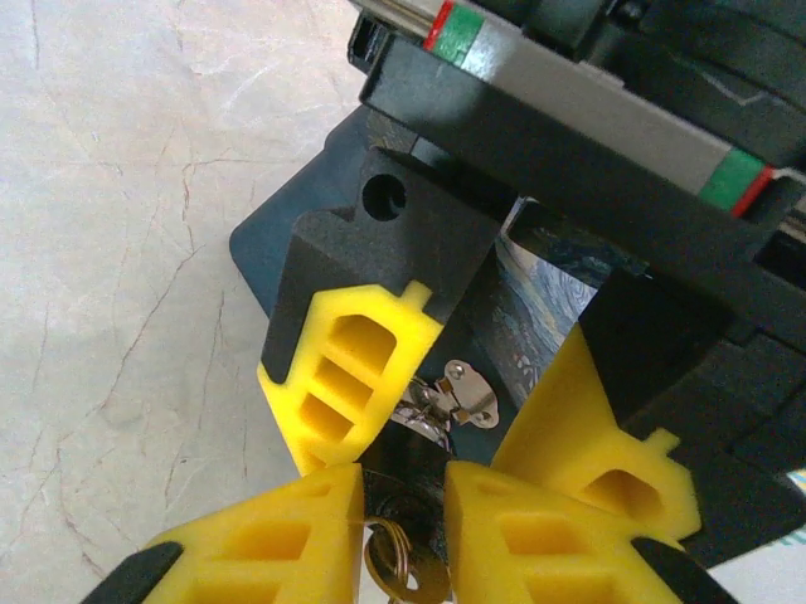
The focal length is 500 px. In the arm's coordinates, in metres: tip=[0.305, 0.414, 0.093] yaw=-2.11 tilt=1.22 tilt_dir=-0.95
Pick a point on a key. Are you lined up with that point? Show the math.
Key: pixel (403, 573)
Going straight down, the gripper lands at: (405, 490)
Offset right in the image ≈ 0.008 m
Offset up in the image ≈ -0.013 m
Image right, in the arm's axes = (cos(yaw), sin(yaw)) = (cos(-2.11), sin(-2.11)) = (-0.513, -0.858)
Image up, in the arm's axes = (-sin(yaw), cos(yaw)) = (0.858, -0.513)
Move = offset right × image right + offset up × image up = 0.008 × (-0.513, -0.858) + (-0.013) × (0.858, -0.513) = (-0.015, 0.000) m
New position = tip + move = (0.305, 0.414) + (-0.015, 0.000) = (0.290, 0.414) m
Length of the move = √((-0.015)² + 0.000²) = 0.015 m
Lined up (within 0.02 m)? 0.015 < 0.02, so yes
